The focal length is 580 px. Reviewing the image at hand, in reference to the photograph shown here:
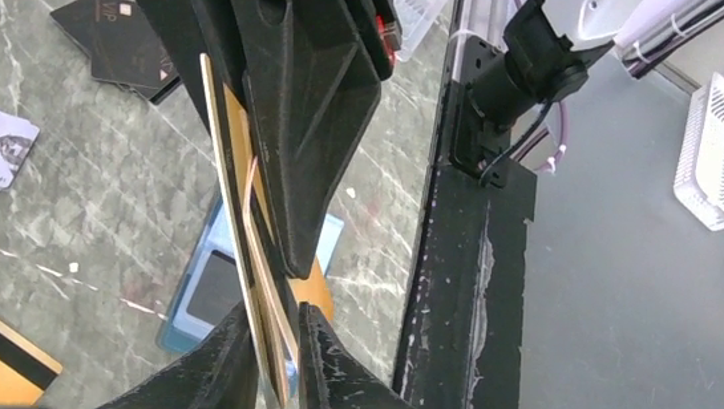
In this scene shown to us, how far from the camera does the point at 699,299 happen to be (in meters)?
0.73

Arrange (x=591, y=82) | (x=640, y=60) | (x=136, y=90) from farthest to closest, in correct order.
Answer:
(x=640, y=60) > (x=591, y=82) > (x=136, y=90)

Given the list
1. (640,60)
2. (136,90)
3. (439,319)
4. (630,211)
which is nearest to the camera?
(136,90)

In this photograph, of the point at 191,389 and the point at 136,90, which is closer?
the point at 191,389

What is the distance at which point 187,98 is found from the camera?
474 millimetres

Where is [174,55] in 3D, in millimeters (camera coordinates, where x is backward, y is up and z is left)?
(-172, 45, 57)

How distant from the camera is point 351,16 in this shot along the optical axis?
0.19 meters

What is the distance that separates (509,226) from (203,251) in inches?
12.93

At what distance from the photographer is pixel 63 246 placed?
0.37m

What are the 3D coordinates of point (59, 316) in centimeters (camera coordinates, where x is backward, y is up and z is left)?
(-34.8, -7.2, 19.6)

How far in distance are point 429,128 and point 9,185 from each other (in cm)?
40.0

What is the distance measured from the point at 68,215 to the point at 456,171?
0.37m

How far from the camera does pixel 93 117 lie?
1.388ft

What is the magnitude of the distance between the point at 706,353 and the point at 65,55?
736 mm

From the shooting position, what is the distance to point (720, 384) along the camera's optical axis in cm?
67.6

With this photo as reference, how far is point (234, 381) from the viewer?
9.1cm

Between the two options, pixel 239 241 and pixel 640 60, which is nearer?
pixel 239 241

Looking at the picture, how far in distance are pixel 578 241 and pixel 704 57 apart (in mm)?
654

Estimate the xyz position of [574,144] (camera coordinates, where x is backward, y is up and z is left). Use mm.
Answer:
(-734, 72, -256)

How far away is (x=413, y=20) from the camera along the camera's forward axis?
0.63 meters

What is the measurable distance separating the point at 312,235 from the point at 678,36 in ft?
2.71

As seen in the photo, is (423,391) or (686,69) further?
(686,69)

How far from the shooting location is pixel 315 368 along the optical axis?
0.10 m
